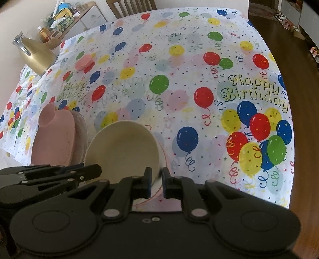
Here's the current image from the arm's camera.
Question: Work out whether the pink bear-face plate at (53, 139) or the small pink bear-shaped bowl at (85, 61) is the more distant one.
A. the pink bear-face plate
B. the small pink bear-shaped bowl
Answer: B

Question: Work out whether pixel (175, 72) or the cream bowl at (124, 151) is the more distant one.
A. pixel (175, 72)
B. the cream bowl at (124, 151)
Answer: A

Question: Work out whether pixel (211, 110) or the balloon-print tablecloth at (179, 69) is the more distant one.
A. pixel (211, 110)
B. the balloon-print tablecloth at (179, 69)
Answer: B

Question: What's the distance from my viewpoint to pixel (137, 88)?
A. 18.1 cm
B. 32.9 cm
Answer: B

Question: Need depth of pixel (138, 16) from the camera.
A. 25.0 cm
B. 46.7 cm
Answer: B

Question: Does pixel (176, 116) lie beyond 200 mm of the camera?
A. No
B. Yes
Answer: B

